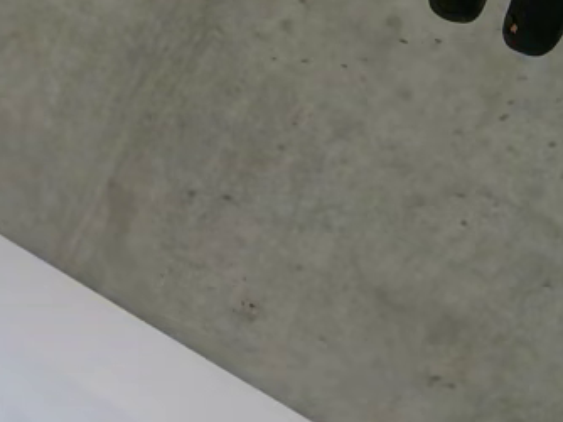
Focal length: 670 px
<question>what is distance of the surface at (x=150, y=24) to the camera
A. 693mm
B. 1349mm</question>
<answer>A</answer>
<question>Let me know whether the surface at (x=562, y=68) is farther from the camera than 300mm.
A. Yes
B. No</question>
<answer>A</answer>
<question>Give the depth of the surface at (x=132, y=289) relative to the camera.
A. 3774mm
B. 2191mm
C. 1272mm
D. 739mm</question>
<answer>D</answer>
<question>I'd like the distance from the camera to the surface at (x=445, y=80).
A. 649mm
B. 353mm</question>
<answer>A</answer>
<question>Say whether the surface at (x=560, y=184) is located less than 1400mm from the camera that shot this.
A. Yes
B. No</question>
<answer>A</answer>
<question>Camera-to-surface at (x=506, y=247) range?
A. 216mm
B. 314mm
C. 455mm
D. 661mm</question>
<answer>D</answer>
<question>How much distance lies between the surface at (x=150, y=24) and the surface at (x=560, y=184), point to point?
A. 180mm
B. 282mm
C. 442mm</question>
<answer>C</answer>
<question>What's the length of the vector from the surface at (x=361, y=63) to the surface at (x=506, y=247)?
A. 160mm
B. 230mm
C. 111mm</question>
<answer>B</answer>
